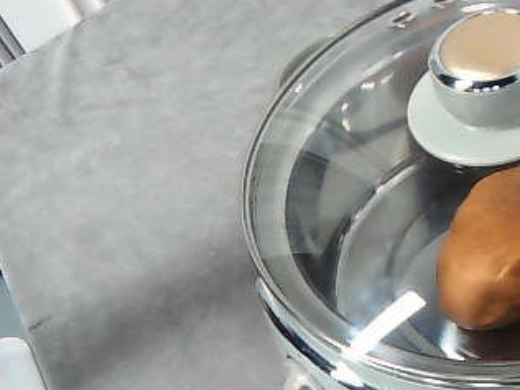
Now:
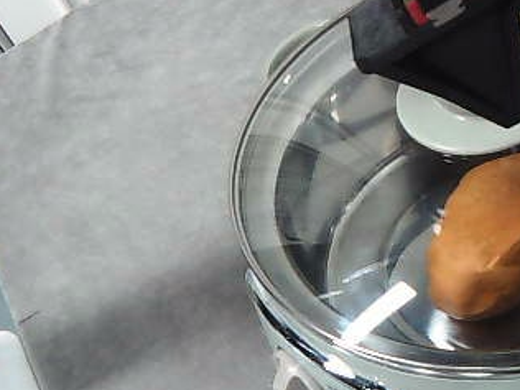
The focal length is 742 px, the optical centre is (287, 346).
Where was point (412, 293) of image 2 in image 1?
[421, 303]
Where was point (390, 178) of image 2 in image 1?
[400, 188]
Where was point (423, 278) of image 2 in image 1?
[433, 288]
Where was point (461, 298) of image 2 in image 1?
[471, 308]
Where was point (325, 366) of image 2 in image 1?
[333, 374]
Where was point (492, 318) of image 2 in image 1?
[502, 328]
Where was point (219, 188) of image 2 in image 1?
[229, 196]
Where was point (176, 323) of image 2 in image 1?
[186, 330]
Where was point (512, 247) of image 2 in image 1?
out of view
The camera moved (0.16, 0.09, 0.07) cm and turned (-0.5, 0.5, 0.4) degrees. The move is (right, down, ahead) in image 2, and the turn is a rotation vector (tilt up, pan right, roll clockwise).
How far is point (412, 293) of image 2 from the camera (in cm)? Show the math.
Match in image 1: (421, 303)
Lens distortion: small
With the camera's turn undone = (421, 303) rotated by (0.5, -0.5, -0.4) degrees = (414, 296)
Disparity in y = 296 - 293 = 3 px, too small to triangulate
Depth ≈ 42.6 cm
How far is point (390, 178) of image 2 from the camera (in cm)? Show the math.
Match in image 1: (400, 188)
Lens distortion: small
With the camera's turn undone = (400, 188) rotated by (0.5, -0.5, -0.4) degrees = (392, 181)
Disparity in y = 181 - 178 = 3 px, too small to triangulate
Depth ≈ 45.5 cm
